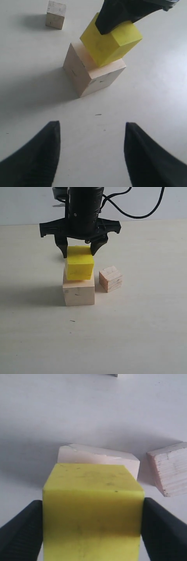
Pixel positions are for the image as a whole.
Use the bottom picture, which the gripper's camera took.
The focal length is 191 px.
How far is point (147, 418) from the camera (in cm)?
25.3
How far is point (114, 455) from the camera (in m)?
0.198
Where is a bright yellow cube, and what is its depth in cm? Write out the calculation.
Pixel: (92, 490)
Opposite edges: (43, 511), (142, 511)
Apparent size = 142 − 43 = 99 px
Real size ≈ 5.5 cm
Depth = focal length × real size / apparent size = 191 × 5.5 / 99 = 10.6 cm
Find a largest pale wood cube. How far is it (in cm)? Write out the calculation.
Pixel: (98, 460)
Opposite edges: (59, 450), (138, 467)
Apparent size = √((138 − 59)² + (467 − 450)²) = 81 px
Real size ≈ 7.9 cm
Depth = focal length × real size / apparent size = 191 × 7.9 / 81 = 18.6 cm
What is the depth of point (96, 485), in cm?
11.2
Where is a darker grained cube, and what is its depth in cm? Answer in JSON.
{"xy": [179, 468], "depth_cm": 20.8}
